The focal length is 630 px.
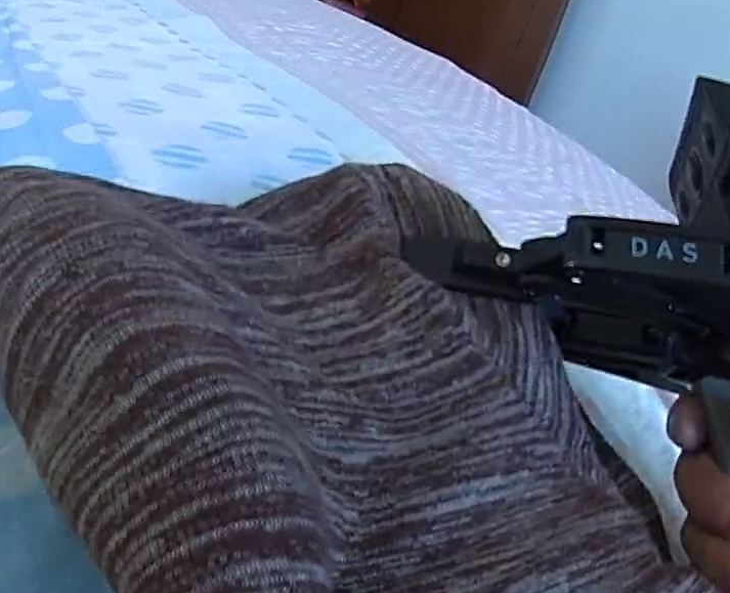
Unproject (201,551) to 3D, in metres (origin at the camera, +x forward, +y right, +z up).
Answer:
(0.098, -0.028, -0.043)

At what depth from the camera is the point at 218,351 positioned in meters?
0.132

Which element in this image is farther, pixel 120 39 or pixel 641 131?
pixel 641 131

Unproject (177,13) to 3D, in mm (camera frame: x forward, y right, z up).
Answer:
(678, -201, 350)

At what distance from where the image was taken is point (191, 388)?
12.0 cm

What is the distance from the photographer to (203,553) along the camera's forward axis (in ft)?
0.319

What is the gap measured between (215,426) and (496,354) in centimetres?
12.7

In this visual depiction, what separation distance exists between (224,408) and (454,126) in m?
0.509

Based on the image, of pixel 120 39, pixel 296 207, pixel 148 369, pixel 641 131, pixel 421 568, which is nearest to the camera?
pixel 148 369

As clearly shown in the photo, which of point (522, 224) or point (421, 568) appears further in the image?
point (522, 224)

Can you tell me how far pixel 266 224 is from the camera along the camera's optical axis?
0.246 meters

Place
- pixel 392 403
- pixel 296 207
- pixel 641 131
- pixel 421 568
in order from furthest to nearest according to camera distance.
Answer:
pixel 641 131, pixel 296 207, pixel 392 403, pixel 421 568

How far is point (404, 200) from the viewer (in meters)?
0.254

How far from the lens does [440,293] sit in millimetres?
226

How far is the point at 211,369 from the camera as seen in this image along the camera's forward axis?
0.417ft

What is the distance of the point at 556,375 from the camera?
0.745ft

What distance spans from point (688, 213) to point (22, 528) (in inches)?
10.42

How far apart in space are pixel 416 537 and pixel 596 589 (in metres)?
0.060

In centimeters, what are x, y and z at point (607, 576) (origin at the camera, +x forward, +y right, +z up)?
(16.4, 7.6, -7.7)

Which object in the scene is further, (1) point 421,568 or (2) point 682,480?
(2) point 682,480

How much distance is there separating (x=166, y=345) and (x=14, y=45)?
49.3 cm

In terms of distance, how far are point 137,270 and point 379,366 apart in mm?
86

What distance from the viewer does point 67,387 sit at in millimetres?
115
